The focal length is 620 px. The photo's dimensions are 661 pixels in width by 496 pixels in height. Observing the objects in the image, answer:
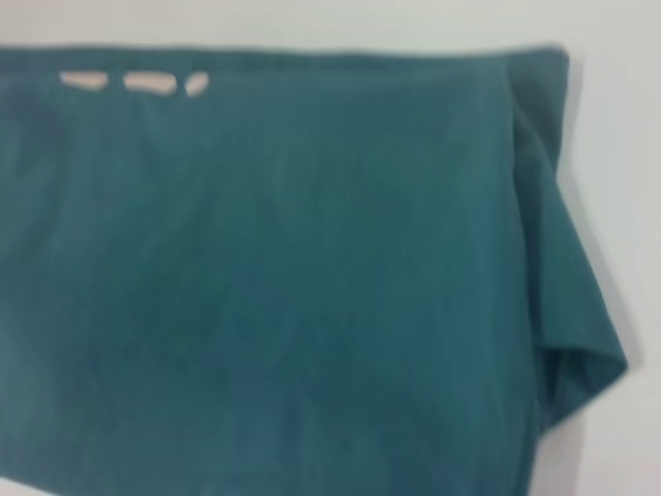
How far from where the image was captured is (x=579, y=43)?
0.995ft

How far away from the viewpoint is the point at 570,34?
306 mm

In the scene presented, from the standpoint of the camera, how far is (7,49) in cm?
39.9

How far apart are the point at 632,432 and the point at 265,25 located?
10.69 inches

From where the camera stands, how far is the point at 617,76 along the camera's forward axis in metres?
0.293

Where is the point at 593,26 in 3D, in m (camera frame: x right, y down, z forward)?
(0.124, -0.108, 0.305)

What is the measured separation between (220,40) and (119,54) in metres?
0.064

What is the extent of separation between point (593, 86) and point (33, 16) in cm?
34.2

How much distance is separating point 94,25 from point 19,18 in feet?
0.201

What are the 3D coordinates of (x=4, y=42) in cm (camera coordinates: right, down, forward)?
(-21.2, -13.2, 40.3)

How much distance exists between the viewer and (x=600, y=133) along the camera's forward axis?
0.283m

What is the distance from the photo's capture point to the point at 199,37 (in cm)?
36.3

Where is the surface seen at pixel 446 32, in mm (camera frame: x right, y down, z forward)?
(56, -111, 321)

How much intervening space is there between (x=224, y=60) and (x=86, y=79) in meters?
0.087

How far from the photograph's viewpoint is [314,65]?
1.095ft

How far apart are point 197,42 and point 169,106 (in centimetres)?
4.6

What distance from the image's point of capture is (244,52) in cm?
35.1

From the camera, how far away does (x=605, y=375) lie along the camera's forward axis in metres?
0.242
